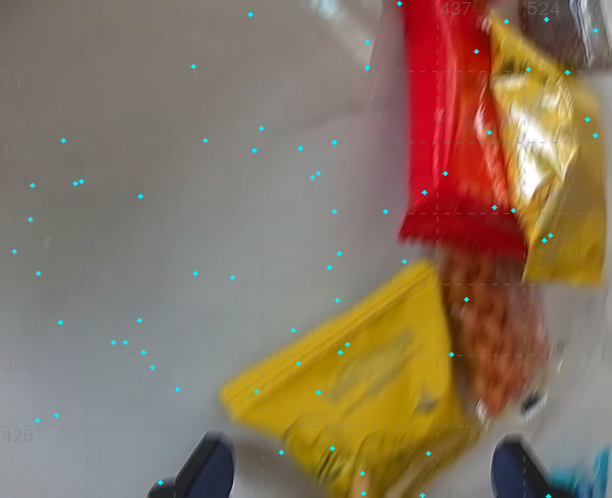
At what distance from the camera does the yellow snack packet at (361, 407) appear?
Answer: 140 mm.
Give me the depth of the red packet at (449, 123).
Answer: 140 mm.
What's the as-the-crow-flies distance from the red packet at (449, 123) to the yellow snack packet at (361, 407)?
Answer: 108 mm.
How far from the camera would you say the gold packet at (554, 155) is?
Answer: 145 mm.
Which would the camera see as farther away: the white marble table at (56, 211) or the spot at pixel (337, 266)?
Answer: The spot at pixel (337, 266).
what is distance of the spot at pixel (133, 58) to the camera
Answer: 120 mm.
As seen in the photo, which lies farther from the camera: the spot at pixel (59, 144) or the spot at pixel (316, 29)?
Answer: The spot at pixel (316, 29).
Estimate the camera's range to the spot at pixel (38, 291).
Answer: 112 mm.
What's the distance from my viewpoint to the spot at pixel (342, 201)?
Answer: 154 mm.
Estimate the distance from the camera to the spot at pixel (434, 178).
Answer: 138 mm.
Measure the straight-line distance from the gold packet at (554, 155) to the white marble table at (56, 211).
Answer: 181 mm.
